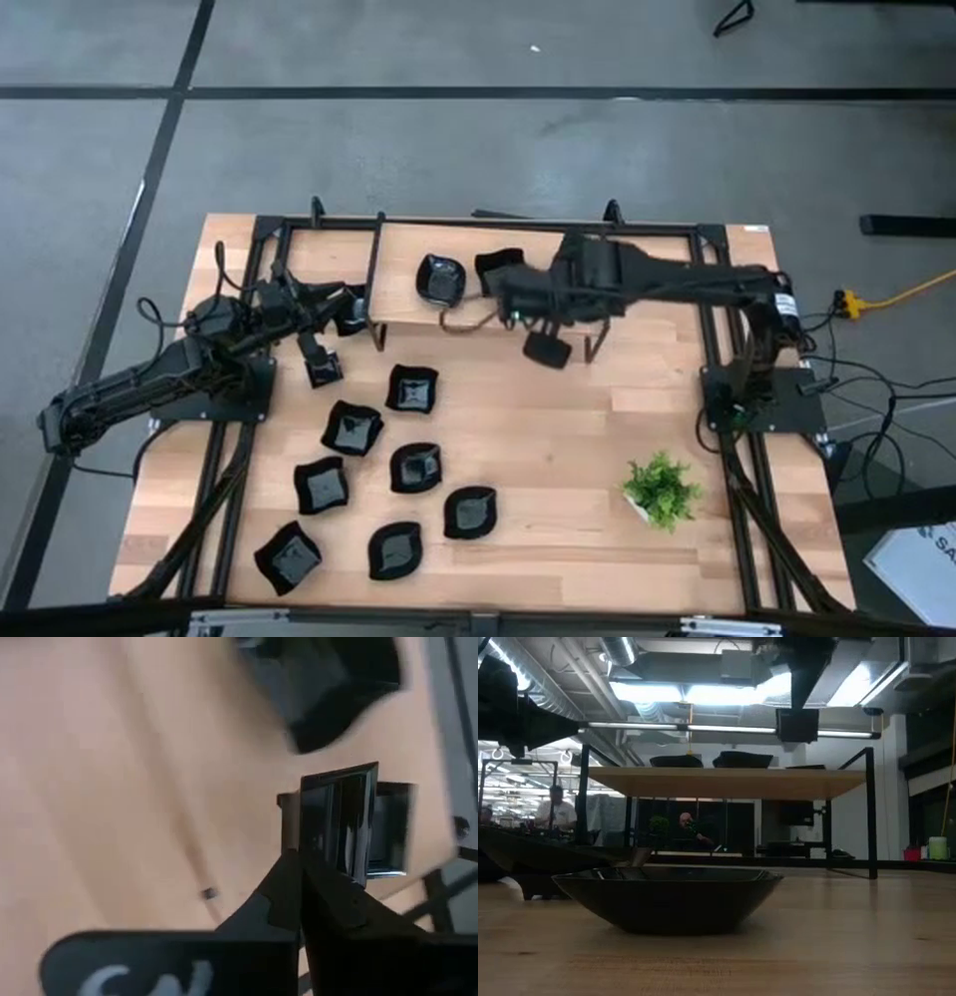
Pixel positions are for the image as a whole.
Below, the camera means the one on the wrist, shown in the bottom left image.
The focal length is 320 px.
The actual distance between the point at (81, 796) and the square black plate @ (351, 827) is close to 10 inches.
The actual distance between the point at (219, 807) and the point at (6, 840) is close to 8 inches.
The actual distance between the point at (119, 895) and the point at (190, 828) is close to 4 inches.
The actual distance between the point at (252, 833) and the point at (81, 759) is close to 7 inches.
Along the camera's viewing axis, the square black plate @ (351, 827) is 5 inches out.
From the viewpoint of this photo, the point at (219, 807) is 8 inches away.
